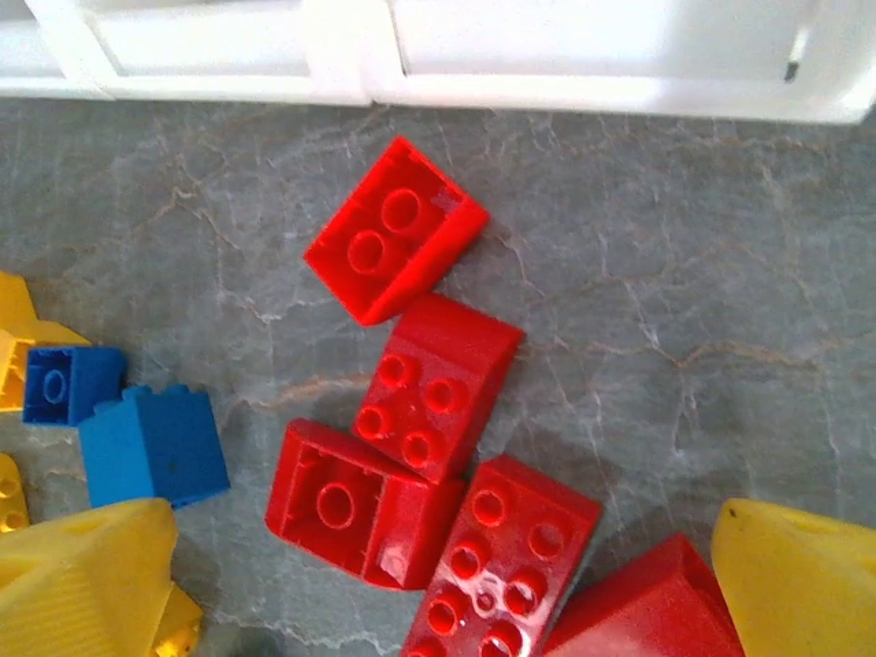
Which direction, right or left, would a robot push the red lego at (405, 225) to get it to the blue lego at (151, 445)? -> left
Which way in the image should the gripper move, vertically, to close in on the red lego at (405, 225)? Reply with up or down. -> up
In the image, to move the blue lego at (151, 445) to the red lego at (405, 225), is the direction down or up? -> up
